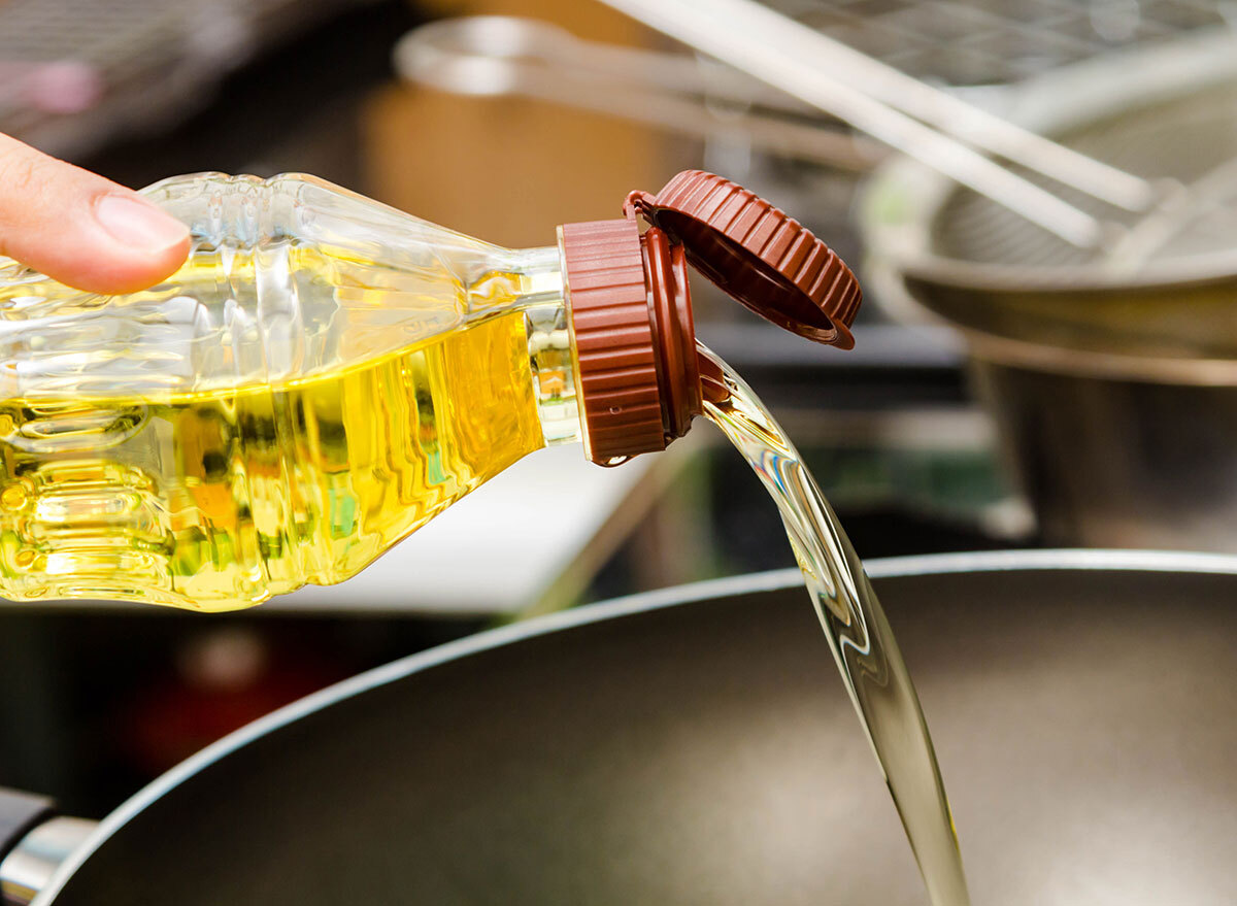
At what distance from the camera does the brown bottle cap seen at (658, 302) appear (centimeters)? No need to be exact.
~30 centimeters
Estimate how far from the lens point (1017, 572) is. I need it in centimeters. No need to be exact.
~45 centimeters
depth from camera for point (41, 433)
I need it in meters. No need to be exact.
~0.33 meters
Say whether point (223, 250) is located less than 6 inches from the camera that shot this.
no
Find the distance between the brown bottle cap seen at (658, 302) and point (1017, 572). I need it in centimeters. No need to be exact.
~18 centimeters
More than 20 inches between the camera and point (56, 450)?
no
